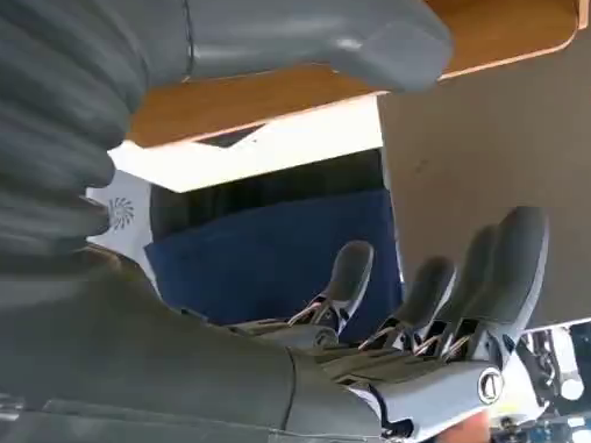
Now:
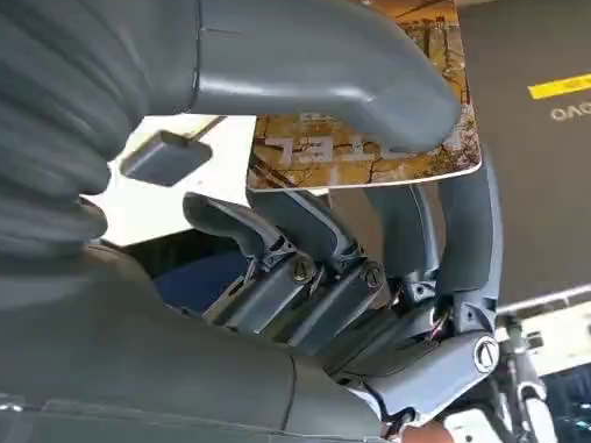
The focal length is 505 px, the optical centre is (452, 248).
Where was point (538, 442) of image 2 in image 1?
[558, 366]
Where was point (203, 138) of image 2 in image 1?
hidden
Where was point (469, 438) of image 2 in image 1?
hidden
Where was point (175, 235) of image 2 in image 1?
[227, 178]
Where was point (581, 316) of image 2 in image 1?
out of view
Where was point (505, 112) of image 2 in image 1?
[566, 115]
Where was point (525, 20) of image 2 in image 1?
out of view
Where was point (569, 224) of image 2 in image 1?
out of view
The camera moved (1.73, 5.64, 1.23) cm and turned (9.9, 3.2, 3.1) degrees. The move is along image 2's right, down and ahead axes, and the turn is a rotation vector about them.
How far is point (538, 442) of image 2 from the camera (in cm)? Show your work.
In image 1: (558, 366)
Lens distortion: small
With the camera's turn undone = (558, 366) rotated by (-9.9, -3.2, -3.1) degrees = (543, 455)
Disparity in y = 455 - 442 = 13 px
Pixels from centre = 455 - 248 = 207 px
Depth = (focal length * move down - pixels from centre * move ahead) / disparity = (505 * 5.64 - 207 * 1.23) / 13 = (2848.2 - 254.61) / 13 = 2593.59 / 13 = 199.5 cm
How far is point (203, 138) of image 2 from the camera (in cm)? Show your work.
In image 1: hidden, so can't triangulate
Estimated depth ~ 46.1 cm
